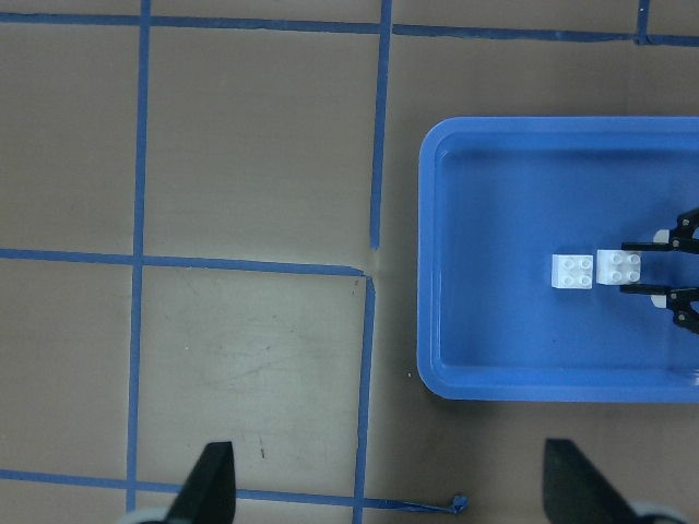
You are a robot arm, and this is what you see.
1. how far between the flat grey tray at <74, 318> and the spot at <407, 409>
I'd need a view that shows the flat grey tray, and this one doesn't.
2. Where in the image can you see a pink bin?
There isn't a pink bin in this view.
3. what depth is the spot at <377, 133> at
19.8 inches
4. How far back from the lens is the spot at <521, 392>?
19.0 inches
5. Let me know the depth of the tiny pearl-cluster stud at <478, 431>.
I don't see the tiny pearl-cluster stud anywhere in the frame.
